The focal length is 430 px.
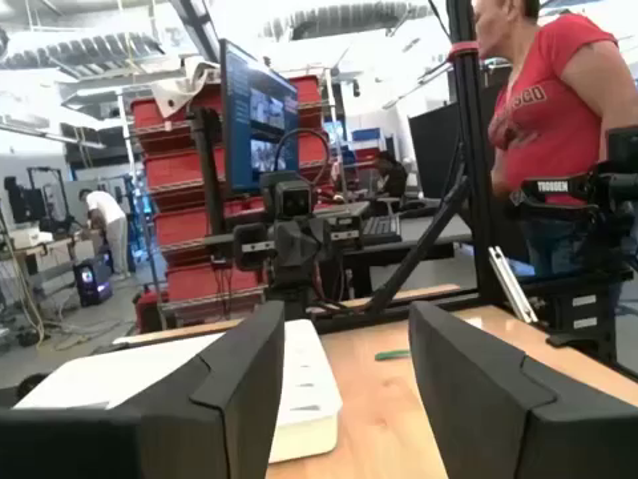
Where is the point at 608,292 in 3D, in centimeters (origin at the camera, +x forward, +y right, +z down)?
(79.6, 53.5, 9.8)

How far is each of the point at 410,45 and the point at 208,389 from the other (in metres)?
5.631

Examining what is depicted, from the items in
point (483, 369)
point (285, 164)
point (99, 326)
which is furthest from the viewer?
point (99, 326)

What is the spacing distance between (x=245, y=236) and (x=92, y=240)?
5.069 metres

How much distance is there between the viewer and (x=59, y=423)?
0.034 metres

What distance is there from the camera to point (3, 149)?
184.60 inches

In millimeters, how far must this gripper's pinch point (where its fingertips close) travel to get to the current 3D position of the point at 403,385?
466

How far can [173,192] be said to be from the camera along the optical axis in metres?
2.453

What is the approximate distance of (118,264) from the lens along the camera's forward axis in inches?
199.34

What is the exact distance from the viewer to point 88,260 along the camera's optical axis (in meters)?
4.918

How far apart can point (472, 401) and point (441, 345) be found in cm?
1.3

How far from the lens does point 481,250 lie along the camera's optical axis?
0.779 metres

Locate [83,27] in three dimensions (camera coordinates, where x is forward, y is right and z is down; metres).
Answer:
(3.882, -2.150, -1.930)

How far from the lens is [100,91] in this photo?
16.360 ft

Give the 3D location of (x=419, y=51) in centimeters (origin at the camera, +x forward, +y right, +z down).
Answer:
(511.1, 118.5, -222.4)

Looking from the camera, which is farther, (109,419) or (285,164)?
(285,164)

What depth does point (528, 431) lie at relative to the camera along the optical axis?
0.058 metres

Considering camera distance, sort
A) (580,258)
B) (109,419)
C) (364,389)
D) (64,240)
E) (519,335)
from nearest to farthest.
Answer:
(109,419)
(364,389)
(519,335)
(580,258)
(64,240)

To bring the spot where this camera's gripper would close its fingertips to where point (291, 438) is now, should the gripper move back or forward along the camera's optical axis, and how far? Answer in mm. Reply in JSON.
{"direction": "forward", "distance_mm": 299}

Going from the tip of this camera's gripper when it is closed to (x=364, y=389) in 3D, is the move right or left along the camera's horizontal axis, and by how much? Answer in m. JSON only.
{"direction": "right", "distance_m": 0.048}

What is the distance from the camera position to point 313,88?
8.582 feet

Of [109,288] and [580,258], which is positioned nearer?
[580,258]

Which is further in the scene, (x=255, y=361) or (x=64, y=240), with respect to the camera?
(x=64, y=240)

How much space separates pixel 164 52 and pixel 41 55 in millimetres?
1098

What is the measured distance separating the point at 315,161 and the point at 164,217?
3.139 ft

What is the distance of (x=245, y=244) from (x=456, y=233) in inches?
19.82

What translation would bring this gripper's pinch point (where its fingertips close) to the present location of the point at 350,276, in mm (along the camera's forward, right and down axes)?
(1117, 79, 84)
